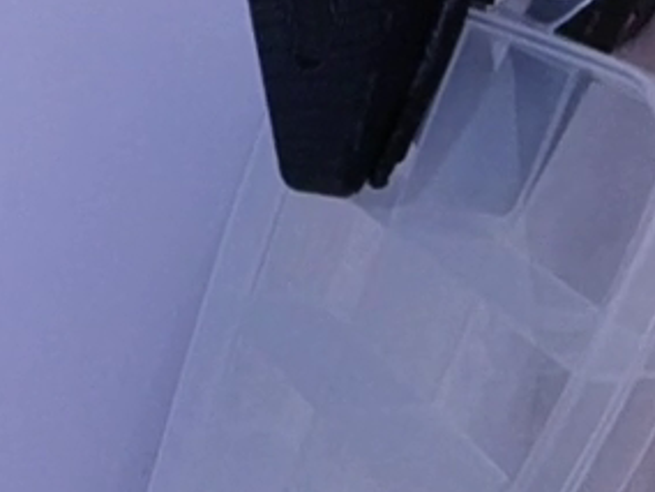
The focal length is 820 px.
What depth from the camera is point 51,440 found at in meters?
0.554

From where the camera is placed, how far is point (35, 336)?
553mm

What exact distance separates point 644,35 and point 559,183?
0.829 feet

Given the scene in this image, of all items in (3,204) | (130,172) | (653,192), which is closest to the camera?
(653,192)

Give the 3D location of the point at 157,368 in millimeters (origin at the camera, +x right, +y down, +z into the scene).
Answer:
(-125, 89, 588)

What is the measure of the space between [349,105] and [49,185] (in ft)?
1.676

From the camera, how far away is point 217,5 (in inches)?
24.07

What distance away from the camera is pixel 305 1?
0.321 ft

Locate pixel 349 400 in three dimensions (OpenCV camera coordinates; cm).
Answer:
(0.3, 2.0, 10.5)

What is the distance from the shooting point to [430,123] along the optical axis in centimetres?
9.2

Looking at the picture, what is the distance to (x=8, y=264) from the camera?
54.5 centimetres

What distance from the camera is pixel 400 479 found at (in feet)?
0.310

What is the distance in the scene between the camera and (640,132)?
0.230 ft

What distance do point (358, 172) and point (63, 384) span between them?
517 millimetres

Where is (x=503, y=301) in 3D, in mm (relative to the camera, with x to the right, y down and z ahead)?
(18, 6, 84)

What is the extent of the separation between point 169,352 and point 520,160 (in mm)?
534

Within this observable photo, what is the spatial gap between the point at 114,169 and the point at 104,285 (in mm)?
83

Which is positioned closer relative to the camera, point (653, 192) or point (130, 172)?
point (653, 192)

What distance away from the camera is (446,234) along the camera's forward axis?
92mm

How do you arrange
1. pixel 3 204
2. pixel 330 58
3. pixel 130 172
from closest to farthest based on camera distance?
pixel 330 58
pixel 3 204
pixel 130 172

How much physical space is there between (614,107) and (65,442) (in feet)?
1.816

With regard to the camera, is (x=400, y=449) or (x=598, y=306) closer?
(x=598, y=306)

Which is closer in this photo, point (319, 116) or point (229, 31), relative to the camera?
point (319, 116)
